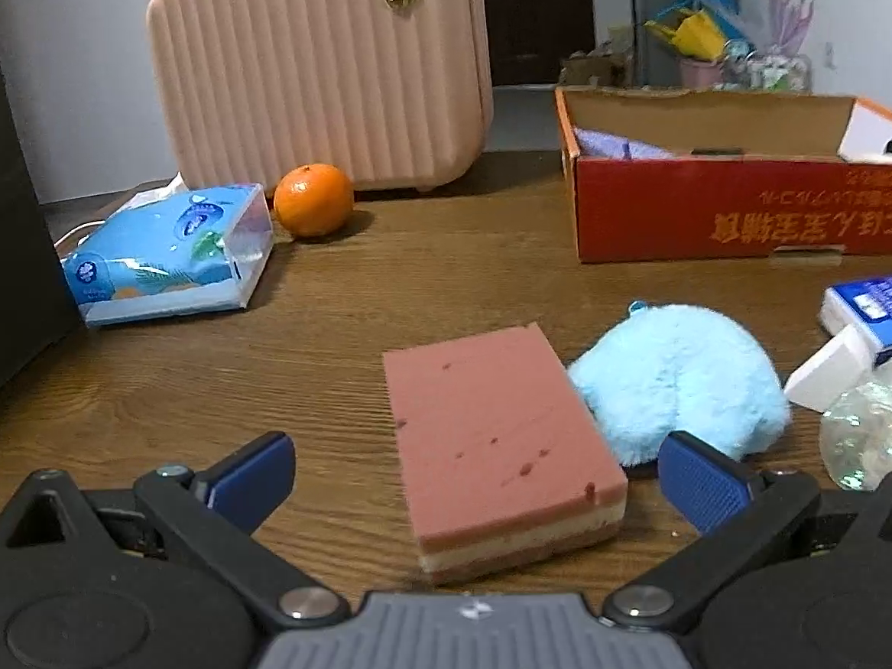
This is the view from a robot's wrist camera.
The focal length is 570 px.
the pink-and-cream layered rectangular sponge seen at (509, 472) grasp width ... 7 centimetres
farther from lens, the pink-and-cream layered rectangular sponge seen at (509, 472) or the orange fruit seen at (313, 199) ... The orange fruit
